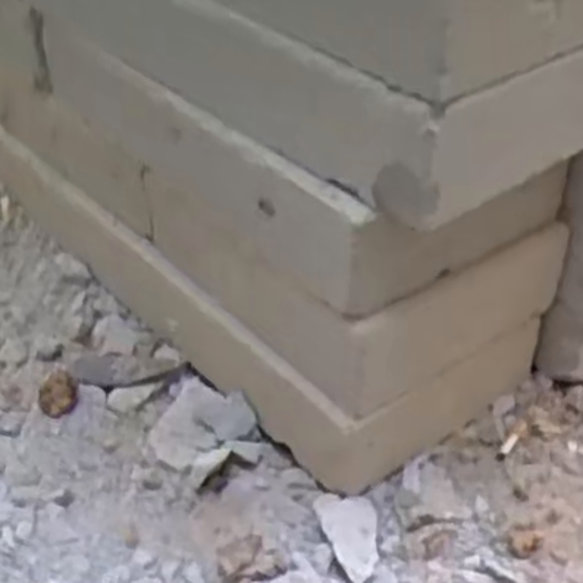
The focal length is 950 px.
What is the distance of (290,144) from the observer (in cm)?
56.7

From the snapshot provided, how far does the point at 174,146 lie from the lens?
0.661 meters

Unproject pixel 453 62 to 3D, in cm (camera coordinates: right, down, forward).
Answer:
(7.8, -11.1, 45.9)

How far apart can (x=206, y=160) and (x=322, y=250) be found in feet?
0.402

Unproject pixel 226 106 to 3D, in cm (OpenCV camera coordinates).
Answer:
(-4.0, -11.5, 59.7)

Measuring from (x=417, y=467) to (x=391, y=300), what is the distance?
13.6 cm

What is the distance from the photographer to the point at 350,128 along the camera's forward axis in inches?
20.68

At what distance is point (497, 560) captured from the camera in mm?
616

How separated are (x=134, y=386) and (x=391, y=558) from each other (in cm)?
23.1

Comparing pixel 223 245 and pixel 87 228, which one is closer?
pixel 223 245

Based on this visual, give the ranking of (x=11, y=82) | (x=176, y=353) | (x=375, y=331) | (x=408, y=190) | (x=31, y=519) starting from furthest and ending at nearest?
(x=11, y=82)
(x=176, y=353)
(x=31, y=519)
(x=375, y=331)
(x=408, y=190)

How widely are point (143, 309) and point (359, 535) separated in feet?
0.890

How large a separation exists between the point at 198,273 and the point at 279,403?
4.50 inches

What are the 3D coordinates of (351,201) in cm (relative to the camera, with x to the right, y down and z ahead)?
(3.4, -5.0, 53.5)

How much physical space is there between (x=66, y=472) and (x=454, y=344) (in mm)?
285

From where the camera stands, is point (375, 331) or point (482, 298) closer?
point (375, 331)

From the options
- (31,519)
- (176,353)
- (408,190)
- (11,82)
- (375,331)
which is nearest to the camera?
(408,190)

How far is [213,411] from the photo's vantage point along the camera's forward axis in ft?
2.266

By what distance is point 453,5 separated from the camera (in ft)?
1.429

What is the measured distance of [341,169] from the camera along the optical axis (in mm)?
540

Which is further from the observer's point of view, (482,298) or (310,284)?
(482,298)

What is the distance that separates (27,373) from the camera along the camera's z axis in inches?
29.03

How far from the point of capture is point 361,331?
573mm
